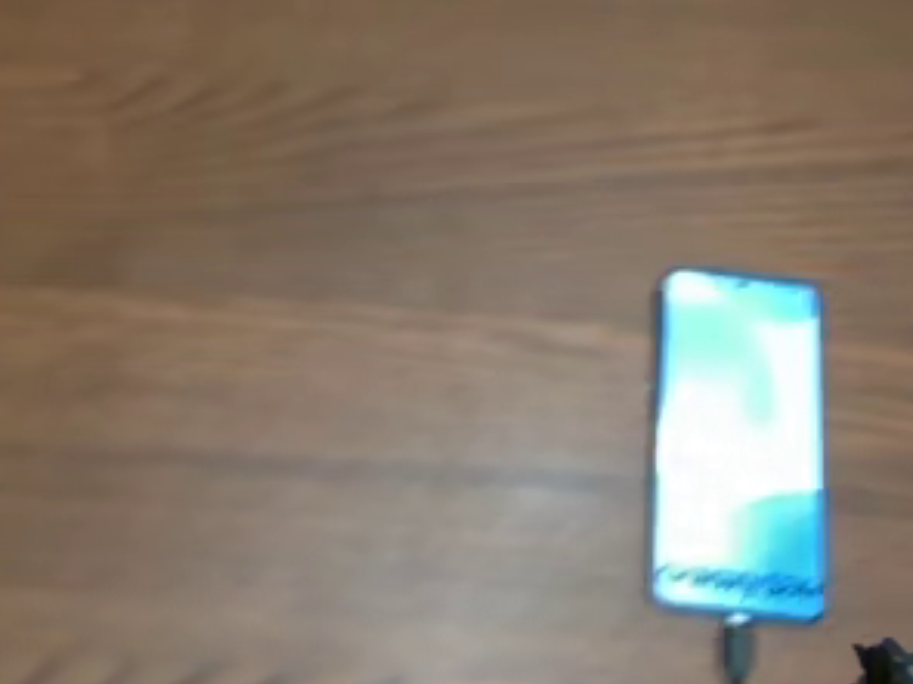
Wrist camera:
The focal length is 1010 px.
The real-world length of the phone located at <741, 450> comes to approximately 16 cm.
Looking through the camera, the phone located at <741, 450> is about 45 cm away.
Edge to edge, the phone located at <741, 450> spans 8 cm.
